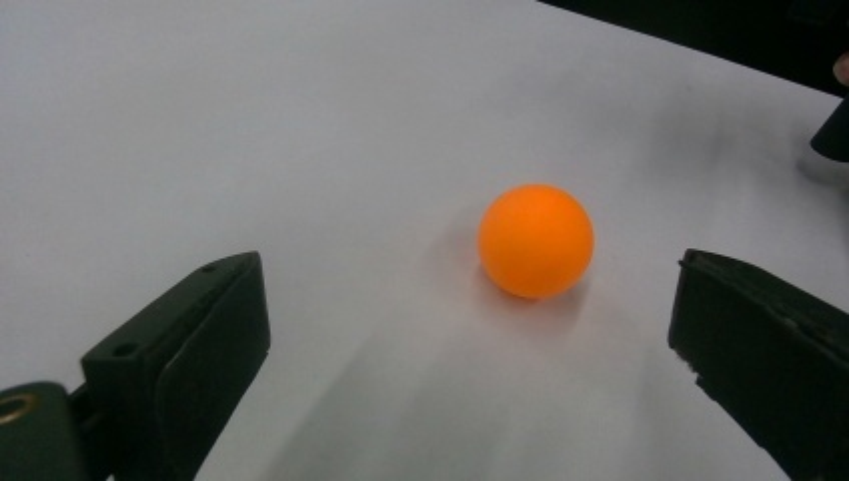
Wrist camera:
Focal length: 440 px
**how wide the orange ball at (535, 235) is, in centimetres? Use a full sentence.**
The span of the orange ball at (535, 235) from edge to edge is 3.8 centimetres.

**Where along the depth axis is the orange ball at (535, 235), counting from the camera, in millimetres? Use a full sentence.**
Measured from the camera, the orange ball at (535, 235) is 139 millimetres away.

